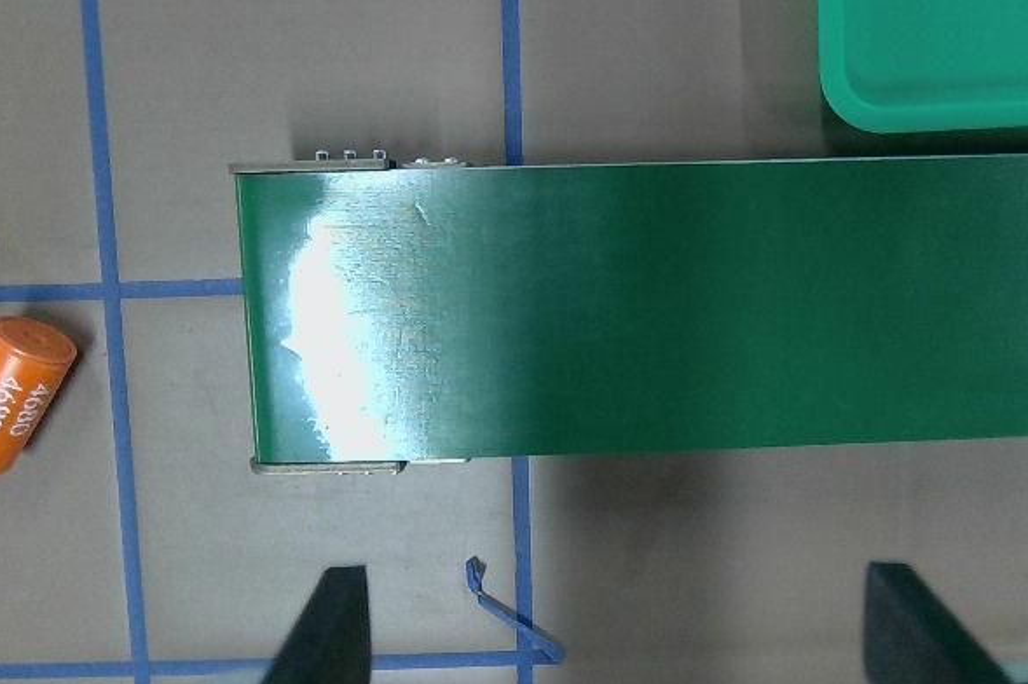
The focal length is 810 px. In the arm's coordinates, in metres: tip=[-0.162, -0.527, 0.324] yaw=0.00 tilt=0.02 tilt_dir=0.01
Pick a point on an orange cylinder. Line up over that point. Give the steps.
Orange cylinder: pixel (35, 356)
Where the gripper would land: (571, 343)
Error right in the image: about -0.292 m
Error up in the image: about -0.012 m
Image right, in the arm's axes = (cos(yaw), sin(yaw)) = (cos(0.00), sin(0.00)) = (1.000, 0.000)
Image up, in the arm's axes = (-sin(yaw), cos(yaw)) = (0.000, 1.000)
Move = error right * image right + error up * image up = -0.292 * (1.000, 0.000) + (-0.012) * (0.000, 1.000) = (-0.292, -0.012) m
New position = tip + move = (-0.162, -0.527) + (-0.292, -0.012) = (-0.454, -0.539) m
Distance to move = sqrt((-0.292)^2 + (-0.012)^2) = 0.292 m
Lined up before the move (within 0.02 m)? 0.292 >= 0.02, so no
